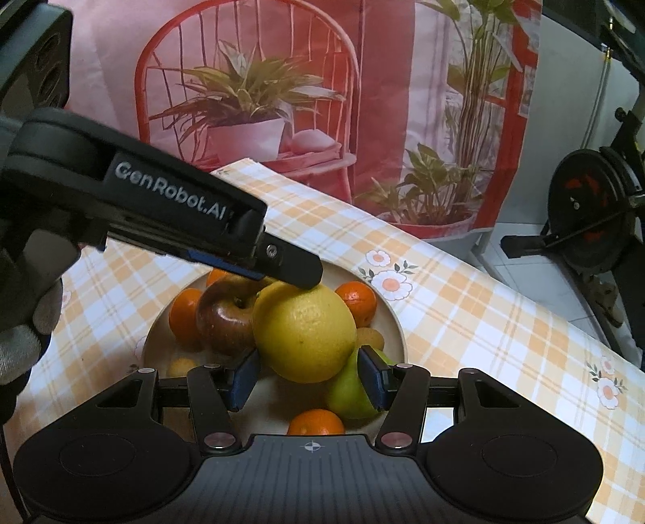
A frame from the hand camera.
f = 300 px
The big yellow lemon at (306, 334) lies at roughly 13 centimetres from the camera.
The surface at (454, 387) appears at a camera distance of 8 centimetres.
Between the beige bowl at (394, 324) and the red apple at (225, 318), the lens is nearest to the red apple.
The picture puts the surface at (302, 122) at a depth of 51 centimetres.
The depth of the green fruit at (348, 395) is 16 centimetres.
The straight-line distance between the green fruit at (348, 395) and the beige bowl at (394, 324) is 8 centimetres.
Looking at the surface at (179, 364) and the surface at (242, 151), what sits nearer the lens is the surface at (179, 364).
